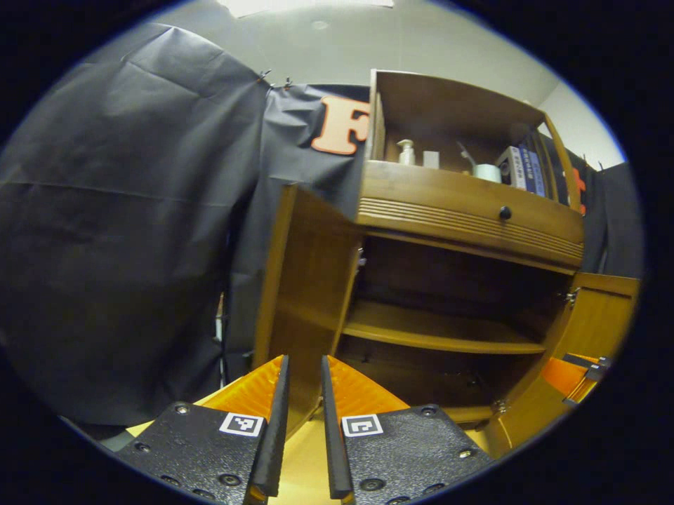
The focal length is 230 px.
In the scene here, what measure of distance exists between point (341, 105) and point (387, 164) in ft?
2.085

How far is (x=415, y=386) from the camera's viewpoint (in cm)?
58.8

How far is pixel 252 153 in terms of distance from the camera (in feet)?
2.067

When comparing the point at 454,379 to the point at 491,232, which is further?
the point at 454,379

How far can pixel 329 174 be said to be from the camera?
735 millimetres

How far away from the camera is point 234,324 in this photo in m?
0.682

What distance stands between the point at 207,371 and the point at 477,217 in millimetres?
1002

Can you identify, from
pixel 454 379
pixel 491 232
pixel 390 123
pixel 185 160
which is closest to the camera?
pixel 491 232

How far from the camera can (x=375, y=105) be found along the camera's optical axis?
42.8 centimetres

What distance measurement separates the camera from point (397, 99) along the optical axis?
562mm

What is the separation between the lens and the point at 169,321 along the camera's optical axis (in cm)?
45.3

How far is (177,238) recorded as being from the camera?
41.8 centimetres

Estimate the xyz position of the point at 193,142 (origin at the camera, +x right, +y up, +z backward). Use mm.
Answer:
(-355, 328, -422)

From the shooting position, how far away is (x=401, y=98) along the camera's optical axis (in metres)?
0.547

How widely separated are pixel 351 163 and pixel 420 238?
0.507m

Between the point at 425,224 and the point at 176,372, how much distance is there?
91.4 cm

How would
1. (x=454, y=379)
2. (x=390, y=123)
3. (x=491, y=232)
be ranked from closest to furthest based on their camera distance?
(x=491, y=232)
(x=454, y=379)
(x=390, y=123)

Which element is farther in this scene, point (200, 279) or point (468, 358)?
point (468, 358)

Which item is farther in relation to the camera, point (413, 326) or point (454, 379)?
point (454, 379)

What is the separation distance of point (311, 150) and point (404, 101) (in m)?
0.402

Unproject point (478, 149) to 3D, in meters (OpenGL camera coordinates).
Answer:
(0.544, 0.429, -0.634)

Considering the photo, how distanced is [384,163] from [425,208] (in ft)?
0.401

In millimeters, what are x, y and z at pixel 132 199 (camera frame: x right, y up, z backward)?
(-409, 128, -302)
